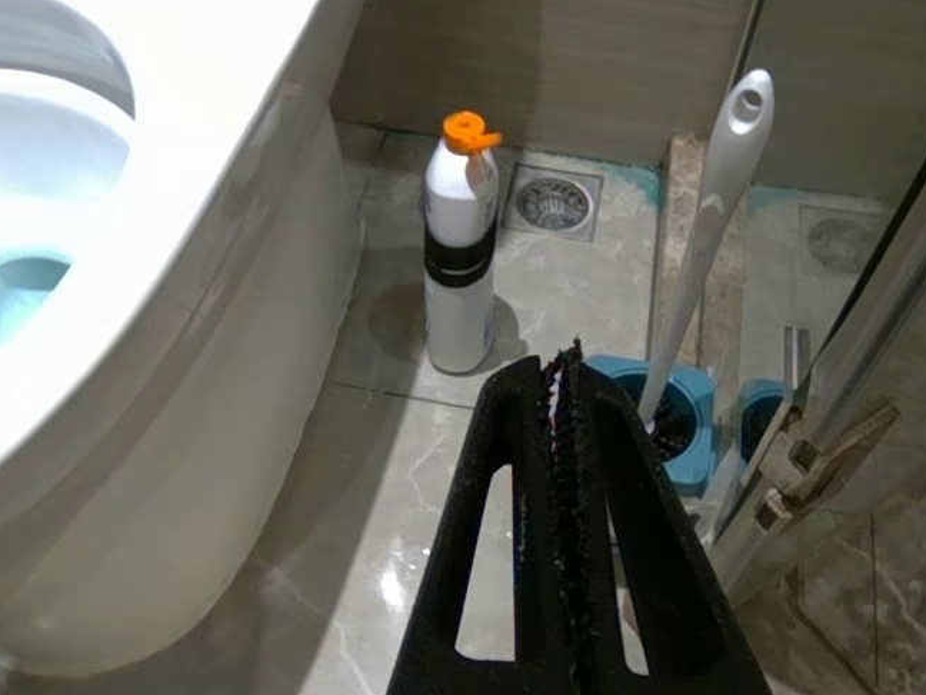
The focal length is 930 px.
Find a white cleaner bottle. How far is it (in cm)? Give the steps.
Position in the image: (459, 248)
Edges: (423, 240), (496, 246)
Apparent size = sqrt((496 - 423)^2 + (246 - 240)^2) = 73 px
Actual size: about 5.9 cm
Distance from the camera = focal length * actual size / apparent size = 930 * 5.9 / 73 = 75.2 cm
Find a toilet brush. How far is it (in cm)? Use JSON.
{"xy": [719, 206], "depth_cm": 47.6}
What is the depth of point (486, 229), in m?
0.717
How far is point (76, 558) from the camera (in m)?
0.545
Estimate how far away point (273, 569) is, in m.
0.743
